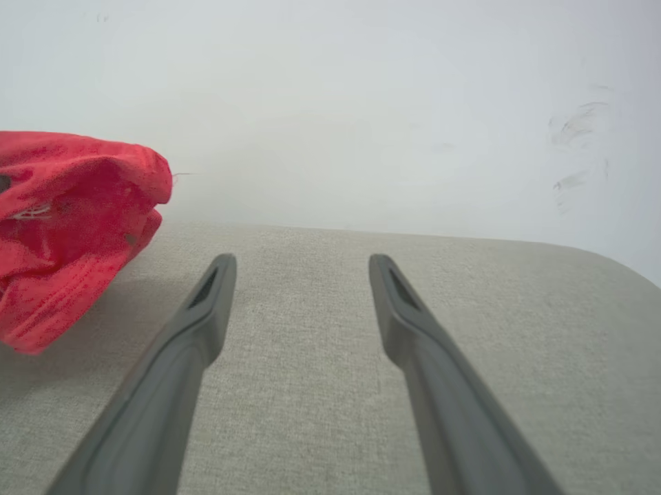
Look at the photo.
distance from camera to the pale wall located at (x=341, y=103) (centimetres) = 52.0
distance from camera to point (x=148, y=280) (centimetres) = 29.4
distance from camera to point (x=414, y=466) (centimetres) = 17.8
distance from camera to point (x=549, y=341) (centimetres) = 26.9
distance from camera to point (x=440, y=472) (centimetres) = 6.3
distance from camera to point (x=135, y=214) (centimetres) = 18.5
